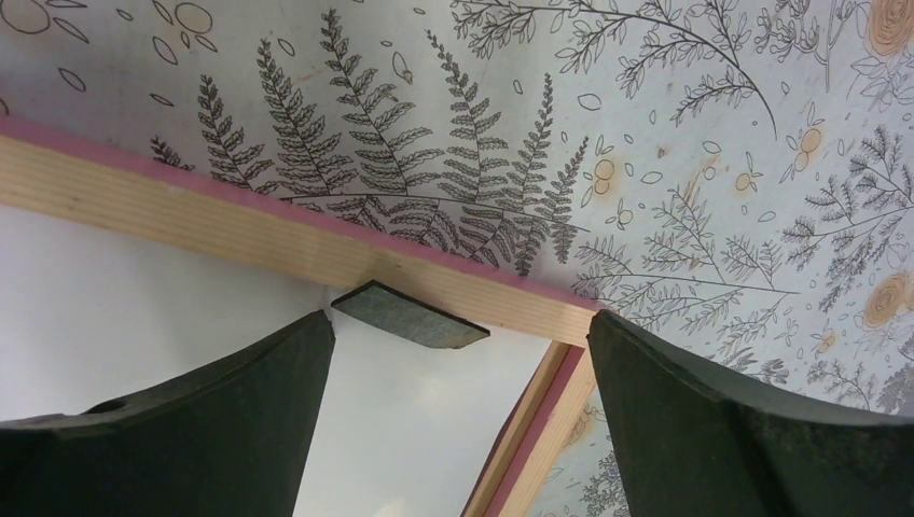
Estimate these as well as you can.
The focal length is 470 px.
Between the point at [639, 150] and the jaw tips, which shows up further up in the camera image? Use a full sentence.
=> In the camera image, the point at [639, 150] appears further up.
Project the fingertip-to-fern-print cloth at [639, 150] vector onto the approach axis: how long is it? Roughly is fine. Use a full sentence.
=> Projected onto the approach axis, the distance from the fingertips to the fern-print cloth comes to 3 inches.
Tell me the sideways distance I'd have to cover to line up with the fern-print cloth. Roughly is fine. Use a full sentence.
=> The lateral offset of the fern-print cloth from the gripper fingertips is 3 inches to the right.
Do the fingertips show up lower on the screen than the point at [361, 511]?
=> No.
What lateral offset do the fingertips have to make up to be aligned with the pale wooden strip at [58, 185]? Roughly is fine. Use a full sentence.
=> Seen from the wrist camera, the pale wooden strip at [58, 185] is offset from the fingertips by 4 inches to the left.
